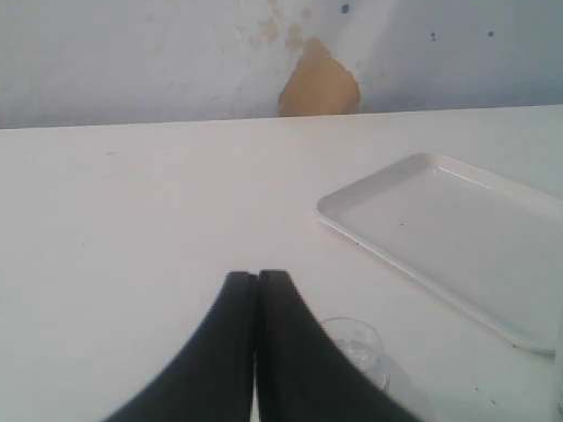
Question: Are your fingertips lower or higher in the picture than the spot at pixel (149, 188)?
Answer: Lower

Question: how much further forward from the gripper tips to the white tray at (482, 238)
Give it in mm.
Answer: 299 mm

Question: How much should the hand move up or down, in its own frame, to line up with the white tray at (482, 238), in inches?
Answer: Down by 6 in

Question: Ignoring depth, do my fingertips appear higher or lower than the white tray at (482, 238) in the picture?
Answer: Lower

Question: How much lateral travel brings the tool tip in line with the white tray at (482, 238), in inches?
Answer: Right by 8 in

